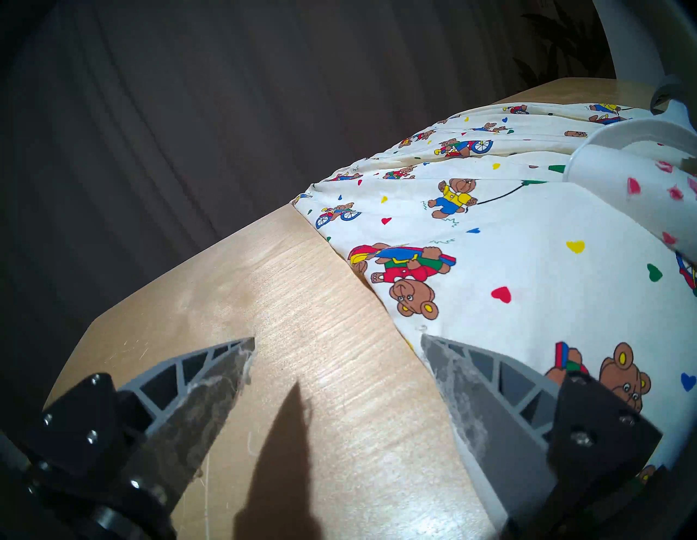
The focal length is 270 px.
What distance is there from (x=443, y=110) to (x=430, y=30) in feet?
1.09

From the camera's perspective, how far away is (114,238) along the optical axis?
875 millimetres

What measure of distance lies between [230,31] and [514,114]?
38.27 inches

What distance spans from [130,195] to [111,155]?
15.6cm

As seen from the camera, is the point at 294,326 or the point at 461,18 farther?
the point at 461,18

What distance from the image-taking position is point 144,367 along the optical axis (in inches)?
8.39

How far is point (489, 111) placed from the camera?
0.39 meters

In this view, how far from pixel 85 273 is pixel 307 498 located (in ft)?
4.18

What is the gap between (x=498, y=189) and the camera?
19.9cm

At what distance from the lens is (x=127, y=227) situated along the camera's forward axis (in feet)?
2.89

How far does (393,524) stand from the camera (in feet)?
0.24

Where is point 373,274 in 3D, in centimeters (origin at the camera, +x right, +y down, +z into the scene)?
(1.8, 0.4, 16.7)

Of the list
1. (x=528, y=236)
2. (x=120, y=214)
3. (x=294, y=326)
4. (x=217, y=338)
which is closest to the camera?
(x=528, y=236)

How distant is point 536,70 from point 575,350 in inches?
65.90

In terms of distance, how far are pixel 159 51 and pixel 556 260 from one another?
3.918 feet

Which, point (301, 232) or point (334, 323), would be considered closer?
point (334, 323)

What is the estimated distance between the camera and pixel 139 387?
6.2 centimetres

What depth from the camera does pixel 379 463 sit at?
0.09m

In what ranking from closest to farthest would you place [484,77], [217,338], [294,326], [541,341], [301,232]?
[541,341] < [294,326] < [217,338] < [301,232] < [484,77]

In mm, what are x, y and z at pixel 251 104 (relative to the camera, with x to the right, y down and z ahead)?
(-335, -589, 888)

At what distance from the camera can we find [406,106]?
1.03 m

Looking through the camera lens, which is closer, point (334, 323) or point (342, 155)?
point (334, 323)

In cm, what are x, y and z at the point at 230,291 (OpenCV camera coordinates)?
(-11.6, 2.4, 26.4)
